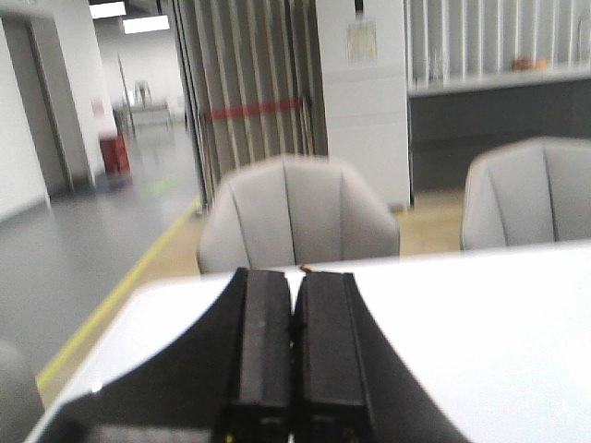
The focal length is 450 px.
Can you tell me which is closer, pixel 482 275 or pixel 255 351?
pixel 255 351

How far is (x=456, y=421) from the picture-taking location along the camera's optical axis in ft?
1.66

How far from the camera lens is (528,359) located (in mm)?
590

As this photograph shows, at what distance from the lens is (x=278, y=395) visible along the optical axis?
73 mm

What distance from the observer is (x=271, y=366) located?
80mm

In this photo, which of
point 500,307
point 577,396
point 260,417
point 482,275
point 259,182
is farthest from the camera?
point 259,182

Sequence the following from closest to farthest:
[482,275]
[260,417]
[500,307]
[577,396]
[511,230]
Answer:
[260,417] < [577,396] < [500,307] < [482,275] < [511,230]

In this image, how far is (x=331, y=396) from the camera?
7.2 centimetres

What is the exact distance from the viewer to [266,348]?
0.08 m

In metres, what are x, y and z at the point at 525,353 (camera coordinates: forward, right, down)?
(0.602, 0.303, 0.202)

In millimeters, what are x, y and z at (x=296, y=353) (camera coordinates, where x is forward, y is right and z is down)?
(86, 0, 29)

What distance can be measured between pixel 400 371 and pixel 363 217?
1.04 meters

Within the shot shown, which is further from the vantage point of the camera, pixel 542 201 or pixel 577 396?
pixel 542 201

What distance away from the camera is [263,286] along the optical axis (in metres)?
0.10

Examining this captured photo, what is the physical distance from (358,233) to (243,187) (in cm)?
31.4

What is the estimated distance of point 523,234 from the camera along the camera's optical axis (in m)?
1.05

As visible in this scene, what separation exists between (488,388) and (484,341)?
96mm

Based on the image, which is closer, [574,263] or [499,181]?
[574,263]

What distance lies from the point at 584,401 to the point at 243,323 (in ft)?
1.88

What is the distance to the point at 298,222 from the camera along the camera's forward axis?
118.6 cm

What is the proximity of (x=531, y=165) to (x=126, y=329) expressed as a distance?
0.94 metres

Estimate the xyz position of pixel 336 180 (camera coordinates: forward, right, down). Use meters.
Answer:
(1.168, 0.104, -0.053)

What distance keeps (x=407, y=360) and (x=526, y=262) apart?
1.241ft
